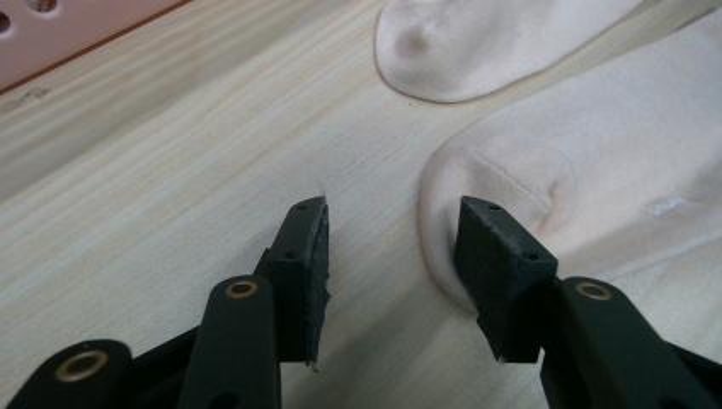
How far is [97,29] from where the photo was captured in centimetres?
13.5

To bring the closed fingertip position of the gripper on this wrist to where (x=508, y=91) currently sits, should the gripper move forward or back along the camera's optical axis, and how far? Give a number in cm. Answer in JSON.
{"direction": "forward", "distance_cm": 2.6}

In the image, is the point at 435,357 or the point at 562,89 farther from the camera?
the point at 562,89

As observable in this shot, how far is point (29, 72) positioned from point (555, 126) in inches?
7.46

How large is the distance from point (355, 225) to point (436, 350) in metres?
0.044

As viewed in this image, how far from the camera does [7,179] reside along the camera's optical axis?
0.120m

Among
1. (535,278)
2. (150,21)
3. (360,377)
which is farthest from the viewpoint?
(150,21)

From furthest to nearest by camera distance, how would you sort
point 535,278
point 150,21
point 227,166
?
point 150,21 → point 227,166 → point 535,278

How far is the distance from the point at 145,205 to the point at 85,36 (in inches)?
2.78

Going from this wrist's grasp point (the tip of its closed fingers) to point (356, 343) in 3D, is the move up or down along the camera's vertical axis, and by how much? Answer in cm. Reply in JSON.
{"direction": "down", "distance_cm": 3.2}

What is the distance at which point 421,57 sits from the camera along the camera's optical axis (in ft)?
0.473

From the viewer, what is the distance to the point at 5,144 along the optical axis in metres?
0.125

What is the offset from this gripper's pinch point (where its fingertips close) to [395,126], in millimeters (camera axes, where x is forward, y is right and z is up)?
(19, 3, 35)

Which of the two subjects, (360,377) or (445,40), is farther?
(445,40)

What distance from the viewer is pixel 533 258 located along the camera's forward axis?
70 mm

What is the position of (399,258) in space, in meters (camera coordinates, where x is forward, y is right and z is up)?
(0.115, 0.012, -0.017)

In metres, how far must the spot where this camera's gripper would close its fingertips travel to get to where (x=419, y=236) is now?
0.010

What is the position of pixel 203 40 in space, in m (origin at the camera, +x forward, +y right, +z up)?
(0.144, -0.062, 0.065)

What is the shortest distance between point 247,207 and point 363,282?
1.74 inches

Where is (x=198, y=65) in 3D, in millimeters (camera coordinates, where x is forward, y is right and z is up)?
(140, -62, 53)

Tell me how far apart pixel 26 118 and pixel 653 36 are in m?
0.242

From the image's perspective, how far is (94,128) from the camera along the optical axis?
12.8 cm

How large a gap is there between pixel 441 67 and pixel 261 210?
8.7 centimetres

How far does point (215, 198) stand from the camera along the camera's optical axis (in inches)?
4.73

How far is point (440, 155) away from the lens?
0.418 ft

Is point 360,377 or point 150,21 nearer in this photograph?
point 360,377

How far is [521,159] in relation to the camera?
12.5cm
